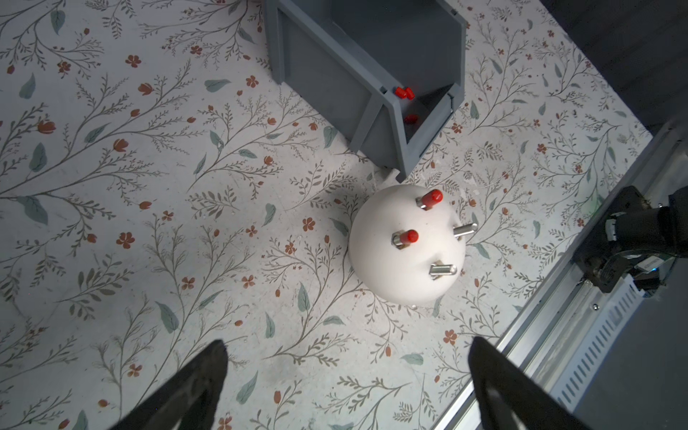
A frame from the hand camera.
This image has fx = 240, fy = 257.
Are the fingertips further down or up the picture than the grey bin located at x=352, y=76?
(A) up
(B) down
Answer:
(B) down
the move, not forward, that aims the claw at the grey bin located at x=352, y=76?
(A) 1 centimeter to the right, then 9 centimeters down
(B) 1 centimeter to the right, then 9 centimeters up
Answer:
(B) 1 centimeter to the right, then 9 centimeters up
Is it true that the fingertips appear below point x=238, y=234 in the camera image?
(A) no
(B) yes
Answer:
(B) yes
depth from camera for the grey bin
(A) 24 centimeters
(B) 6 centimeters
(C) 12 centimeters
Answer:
(A) 24 centimeters
